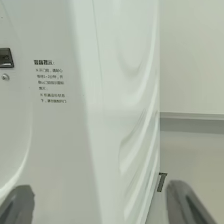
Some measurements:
<question>Next: depth of pixel (x=169, y=138) minus depth of pixel (x=201, y=42). (Unit: inches) Answer in a sentence.</question>
<answer>Pixel (x=169, y=138) sits 5.8 in further back.</answer>
<question>Order pixel (x=130, y=163) and pixel (x=61, y=157) by distance to the camera: which is closest? Answer in a sentence.</question>
<answer>It looks like pixel (x=61, y=157) is nearer.</answer>
<question>Quick one: depth of pixel (x=89, y=72) (inches)? Tell me briefly.</question>
<answer>Around 13.4 in.</answer>
<question>How far does the camera sit from pixel (x=142, y=157) (inches)? Tell me briefly.</question>
<answer>Depth: 24.7 in.</answer>
<question>I want to know how far pixel (x=89, y=72) is from pixel (x=201, y=42). (Unit: inches) Tell me briefly.</question>
<answer>approx 24.0 in</answer>
<question>Tell me the distance between pixel (x=138, y=125) and pixel (x=61, y=157). (Unit: inches) Tell me briefly.</question>
<answer>Just about 8.2 in.</answer>
<question>What depth would a depth sensor at the camera report for pixel (x=138, y=125) (inches)? Tell me briefly.</question>
<answer>About 22.1 in.</answer>
